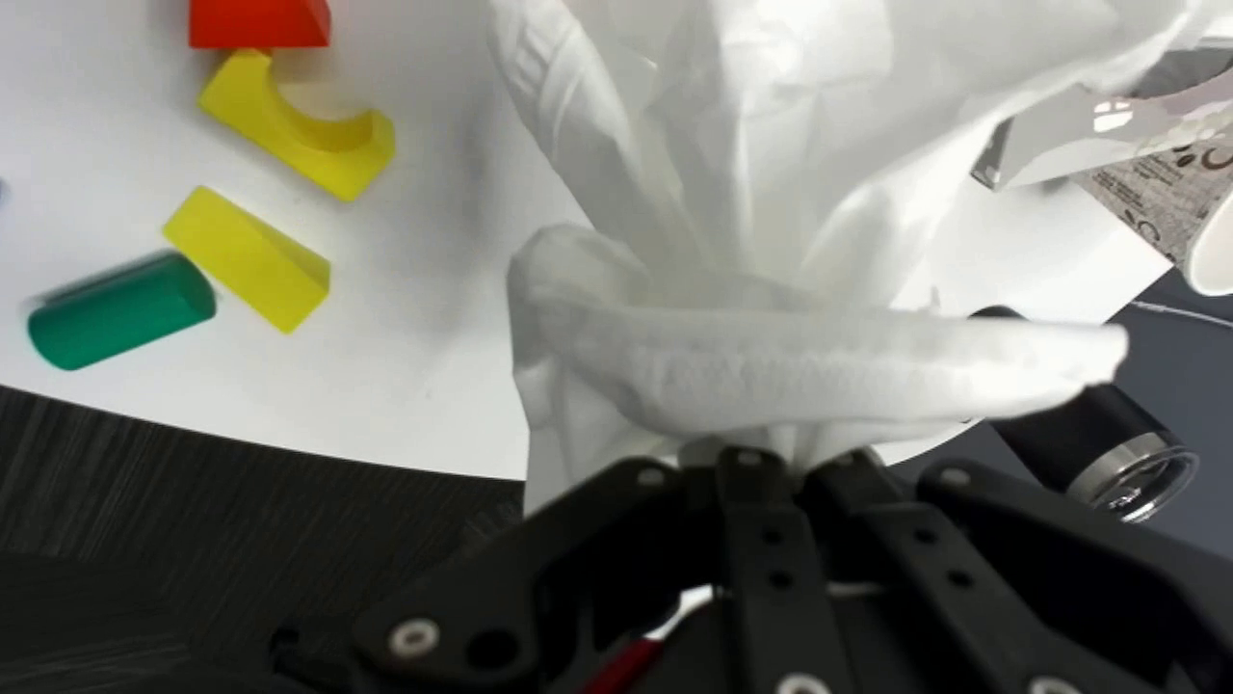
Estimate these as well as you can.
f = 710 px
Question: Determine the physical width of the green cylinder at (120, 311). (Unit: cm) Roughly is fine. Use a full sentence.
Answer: The span of the green cylinder at (120, 311) from edge to edge is 3 centimetres.

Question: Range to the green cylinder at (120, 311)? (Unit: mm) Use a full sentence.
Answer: In camera coordinates, the green cylinder at (120, 311) has a depth of 290 millimetres.

